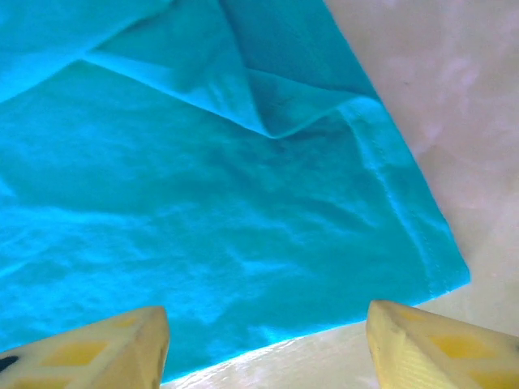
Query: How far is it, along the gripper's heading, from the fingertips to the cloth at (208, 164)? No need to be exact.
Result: around 7 centimetres
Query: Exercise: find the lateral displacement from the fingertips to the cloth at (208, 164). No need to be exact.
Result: left 3 centimetres
